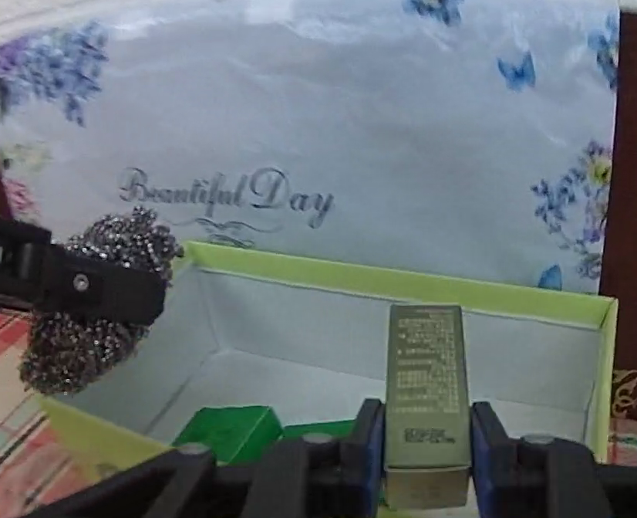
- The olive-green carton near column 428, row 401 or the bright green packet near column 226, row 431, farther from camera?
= bright green packet
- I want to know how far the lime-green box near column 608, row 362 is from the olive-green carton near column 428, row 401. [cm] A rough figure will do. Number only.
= 15
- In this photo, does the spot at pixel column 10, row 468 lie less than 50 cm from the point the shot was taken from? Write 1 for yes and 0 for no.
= 1
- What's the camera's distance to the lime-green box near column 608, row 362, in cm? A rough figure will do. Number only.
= 24
